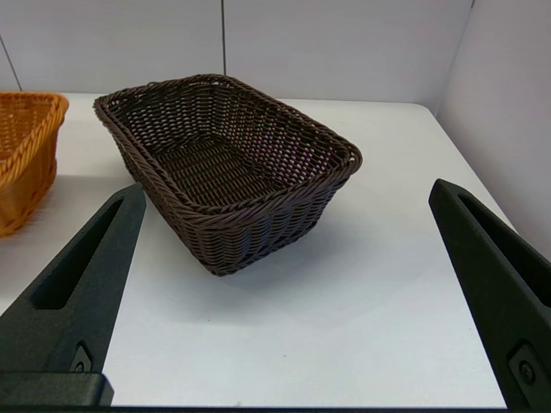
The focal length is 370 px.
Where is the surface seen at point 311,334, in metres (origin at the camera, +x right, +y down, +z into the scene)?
(0.029, 0.105, 0.307)

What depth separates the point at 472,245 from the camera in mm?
101

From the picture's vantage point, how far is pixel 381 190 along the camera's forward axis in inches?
18.42

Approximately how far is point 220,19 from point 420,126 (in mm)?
374

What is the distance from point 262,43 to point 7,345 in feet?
2.149

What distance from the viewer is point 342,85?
27.22 inches

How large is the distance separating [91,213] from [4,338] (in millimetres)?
386

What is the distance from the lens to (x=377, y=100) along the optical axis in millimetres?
711

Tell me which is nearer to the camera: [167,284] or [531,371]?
[531,371]

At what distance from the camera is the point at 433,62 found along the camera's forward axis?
666 millimetres

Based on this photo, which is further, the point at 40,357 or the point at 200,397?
the point at 200,397

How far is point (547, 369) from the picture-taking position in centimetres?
7.6

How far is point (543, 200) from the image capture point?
44.8cm

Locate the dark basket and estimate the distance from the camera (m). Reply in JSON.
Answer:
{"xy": [252, 234], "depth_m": 0.322}

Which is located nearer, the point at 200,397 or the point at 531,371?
the point at 531,371

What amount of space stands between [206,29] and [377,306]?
53.1 centimetres

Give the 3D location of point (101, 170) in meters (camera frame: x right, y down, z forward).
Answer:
(-0.234, -0.049, 0.482)

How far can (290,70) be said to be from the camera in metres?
0.675
